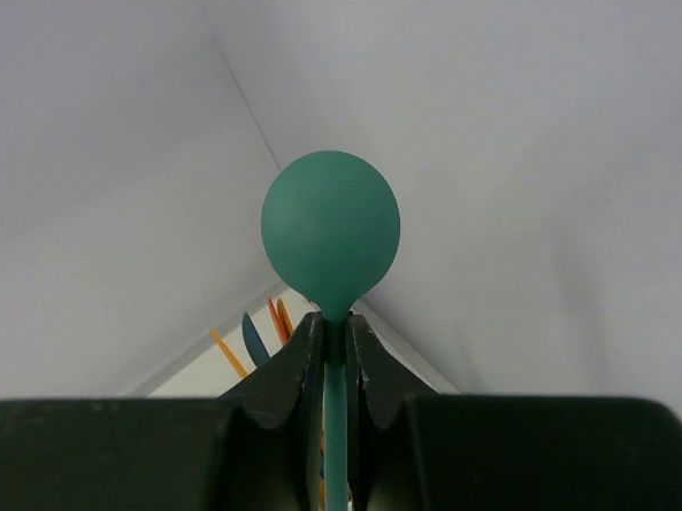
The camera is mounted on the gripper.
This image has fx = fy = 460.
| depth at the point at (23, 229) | 15 inches |
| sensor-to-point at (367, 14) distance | 8 inches |
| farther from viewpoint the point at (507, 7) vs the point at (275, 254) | The point at (507, 7) |
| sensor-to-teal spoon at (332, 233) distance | 5 inches |
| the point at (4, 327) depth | 16 inches |
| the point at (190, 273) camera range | 20 inches |
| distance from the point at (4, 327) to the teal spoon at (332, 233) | 17 inches |
